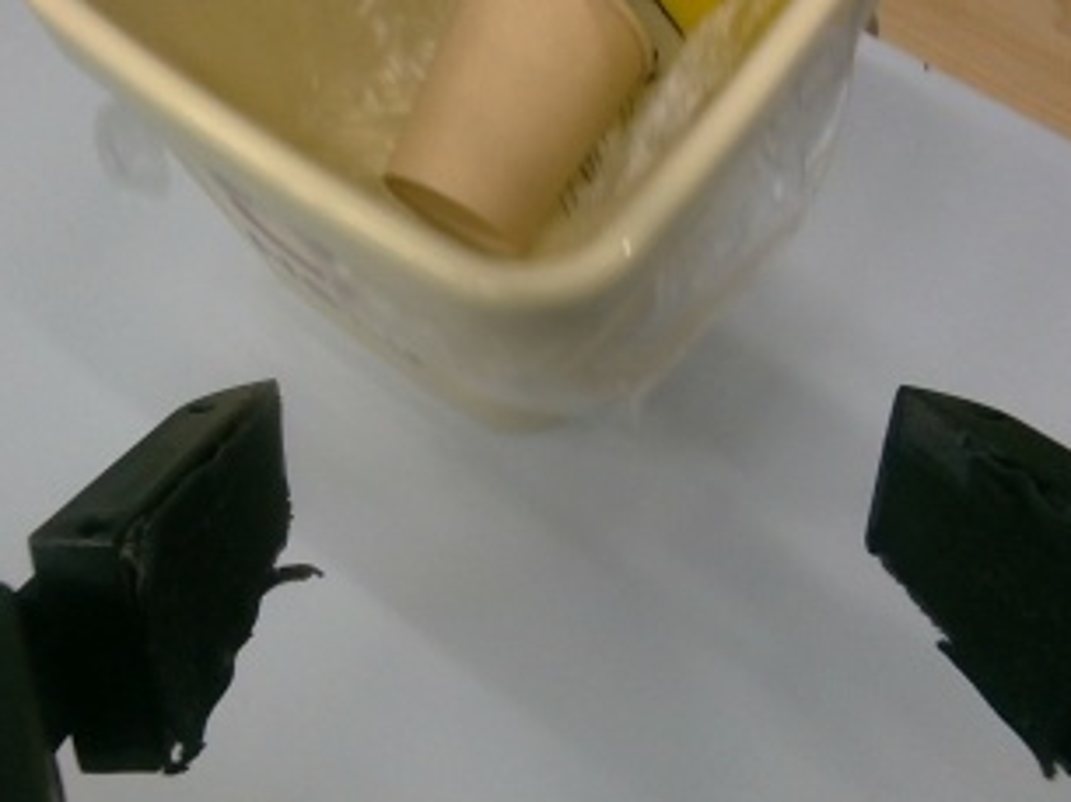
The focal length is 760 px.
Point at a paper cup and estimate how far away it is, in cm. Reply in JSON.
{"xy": [516, 106], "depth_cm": 24.0}
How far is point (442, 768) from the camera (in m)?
0.25
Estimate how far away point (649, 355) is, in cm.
17.5
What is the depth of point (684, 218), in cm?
14.4
